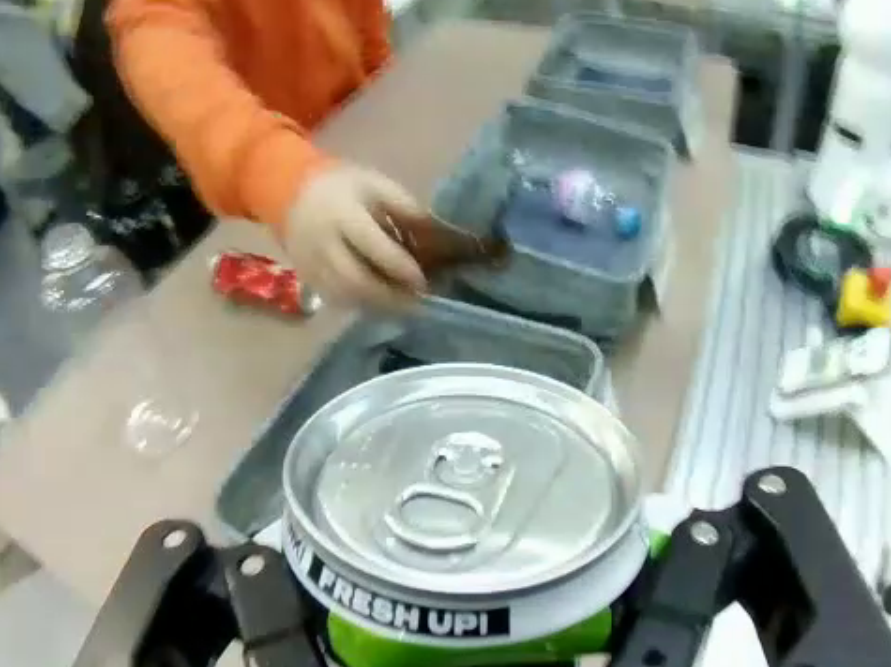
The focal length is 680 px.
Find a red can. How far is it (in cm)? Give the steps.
Pixel: (246, 278)
Endpoints: (260, 306), (272, 259)
Size in pixels = √((272 − 260)² + (306 − 259)²) = 49 px
Actual size ≈ 5.2 cm
Depth = focal length × actual size / size in pixels = 680 × 5.2 / 49 = 72.2 cm
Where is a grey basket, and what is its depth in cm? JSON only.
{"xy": [441, 332], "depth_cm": 62.7}
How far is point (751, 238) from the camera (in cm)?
97.0
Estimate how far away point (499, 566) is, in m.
0.09
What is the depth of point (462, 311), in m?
0.60
